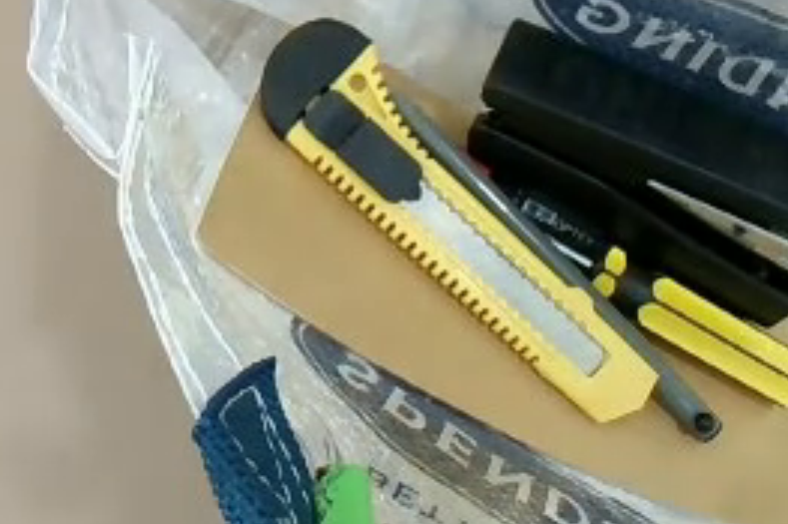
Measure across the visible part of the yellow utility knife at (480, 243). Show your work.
Real size ≈ 10.6 cm
Edges: (280, 43), (642, 405)
Apparent size = √((642 - 280)² + (405 - 43)²) = 512 px
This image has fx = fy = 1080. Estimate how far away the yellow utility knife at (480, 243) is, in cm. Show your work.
Distance = focal length · real size / apparent size = 1080 · 10.6 / 512 = 22.4 cm
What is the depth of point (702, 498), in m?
0.221
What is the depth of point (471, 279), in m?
0.216
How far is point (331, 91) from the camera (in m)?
0.213
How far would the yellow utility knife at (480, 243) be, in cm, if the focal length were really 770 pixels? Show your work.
Distance = focal length · real size / apparent size = 770 · 10.6 / 512 = 15.9 cm
